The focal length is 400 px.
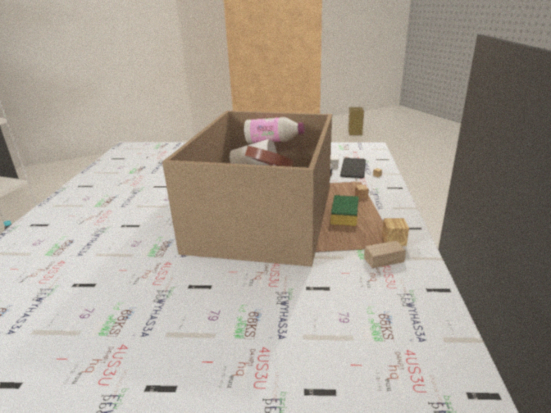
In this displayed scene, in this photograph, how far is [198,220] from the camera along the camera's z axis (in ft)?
2.81

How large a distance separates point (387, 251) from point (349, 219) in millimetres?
168

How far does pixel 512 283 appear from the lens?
1.10m

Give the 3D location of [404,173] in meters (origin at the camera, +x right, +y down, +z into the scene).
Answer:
(0.899, -0.231, 2.769)

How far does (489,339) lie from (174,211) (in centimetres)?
105.0

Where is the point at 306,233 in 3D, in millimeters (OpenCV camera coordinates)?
(62, 54, 814)

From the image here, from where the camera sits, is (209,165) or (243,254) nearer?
(209,165)

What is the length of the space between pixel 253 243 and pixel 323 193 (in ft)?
0.79

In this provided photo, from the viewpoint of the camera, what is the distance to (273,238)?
83.7 centimetres

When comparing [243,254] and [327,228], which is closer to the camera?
[243,254]

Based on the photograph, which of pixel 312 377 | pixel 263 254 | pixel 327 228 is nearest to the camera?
pixel 312 377

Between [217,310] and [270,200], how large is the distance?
9.01 inches

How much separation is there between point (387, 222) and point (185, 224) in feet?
1.46

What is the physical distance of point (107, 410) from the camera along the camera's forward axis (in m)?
0.58

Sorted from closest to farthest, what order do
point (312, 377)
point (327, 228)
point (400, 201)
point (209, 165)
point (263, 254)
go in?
point (312, 377)
point (209, 165)
point (263, 254)
point (327, 228)
point (400, 201)

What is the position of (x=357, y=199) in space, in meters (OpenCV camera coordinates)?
(0.213, -0.018, 1.042)

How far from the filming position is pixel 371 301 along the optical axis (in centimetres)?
75.1

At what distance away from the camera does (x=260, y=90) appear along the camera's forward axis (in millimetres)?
2629

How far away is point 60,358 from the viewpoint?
665mm

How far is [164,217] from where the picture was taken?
3.509ft

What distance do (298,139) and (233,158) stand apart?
201mm

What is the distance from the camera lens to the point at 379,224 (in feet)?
3.27
